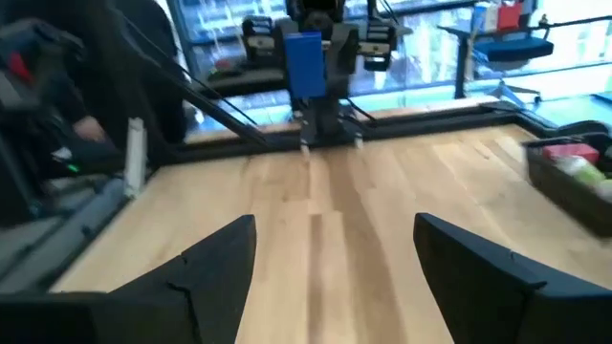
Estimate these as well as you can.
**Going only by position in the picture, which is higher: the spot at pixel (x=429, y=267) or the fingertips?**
the fingertips

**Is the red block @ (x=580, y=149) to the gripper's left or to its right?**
right

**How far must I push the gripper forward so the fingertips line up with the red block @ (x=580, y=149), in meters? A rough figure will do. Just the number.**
0.27

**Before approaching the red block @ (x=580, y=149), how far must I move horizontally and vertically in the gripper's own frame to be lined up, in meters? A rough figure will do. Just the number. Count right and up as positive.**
(0.32, -0.05)

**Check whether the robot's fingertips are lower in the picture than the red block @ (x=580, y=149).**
yes

